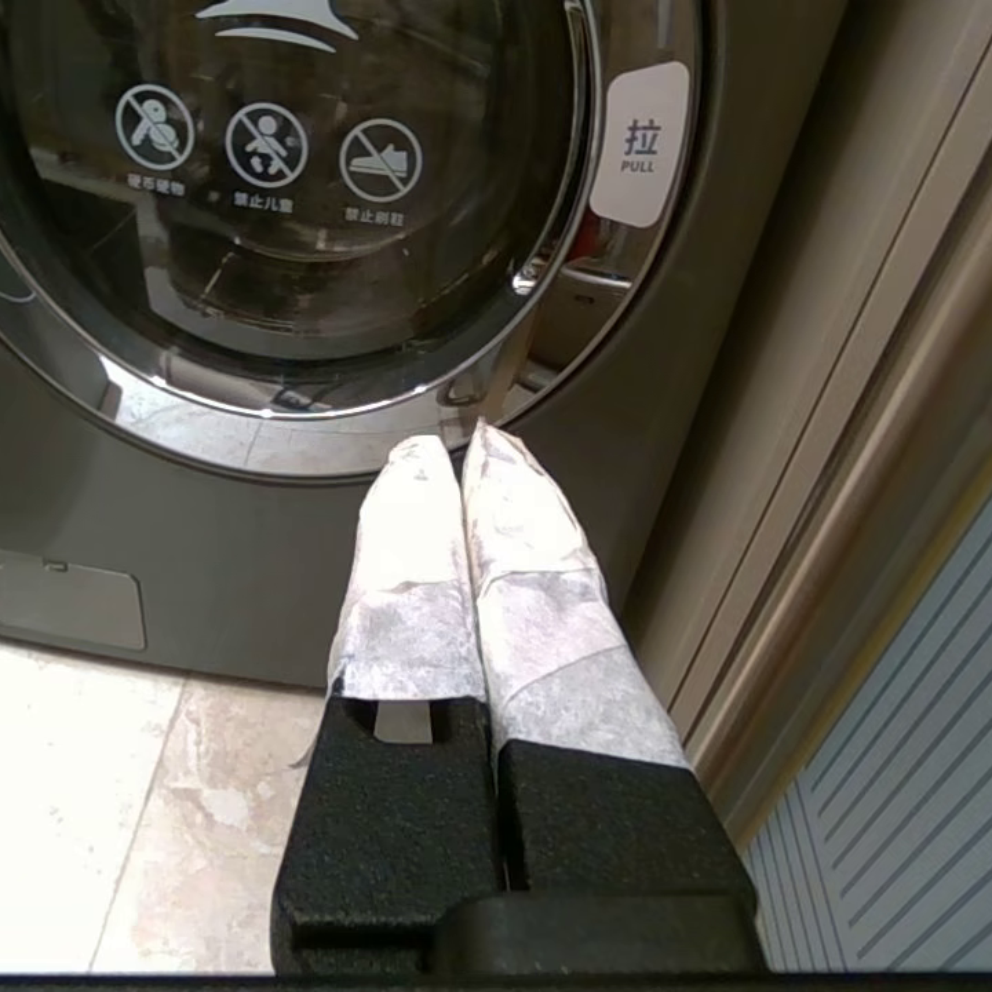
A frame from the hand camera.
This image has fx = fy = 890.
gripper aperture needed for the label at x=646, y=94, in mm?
Roughly 52 mm.

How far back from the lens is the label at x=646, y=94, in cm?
Roughly 55.0 cm.

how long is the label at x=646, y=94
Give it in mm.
Roughly 96 mm.

